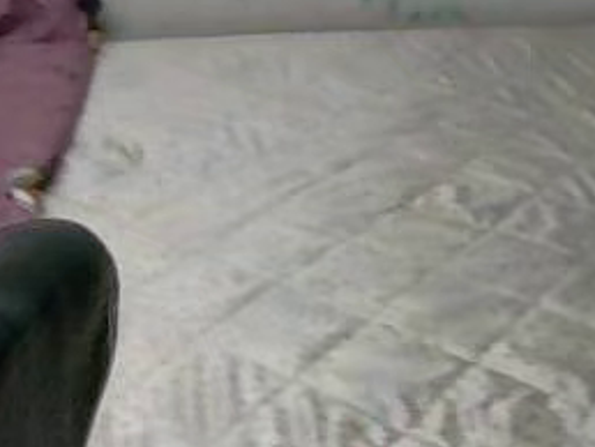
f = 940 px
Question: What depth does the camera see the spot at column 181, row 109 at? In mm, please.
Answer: 1136 mm

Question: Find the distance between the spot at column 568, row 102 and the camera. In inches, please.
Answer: 44.6 in

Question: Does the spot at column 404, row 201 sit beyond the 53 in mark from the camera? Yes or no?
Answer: no

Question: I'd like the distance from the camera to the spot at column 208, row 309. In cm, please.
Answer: 78.2 cm

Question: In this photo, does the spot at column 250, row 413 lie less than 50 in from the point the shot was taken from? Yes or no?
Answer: yes

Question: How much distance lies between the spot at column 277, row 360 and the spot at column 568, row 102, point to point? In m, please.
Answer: 0.595 m

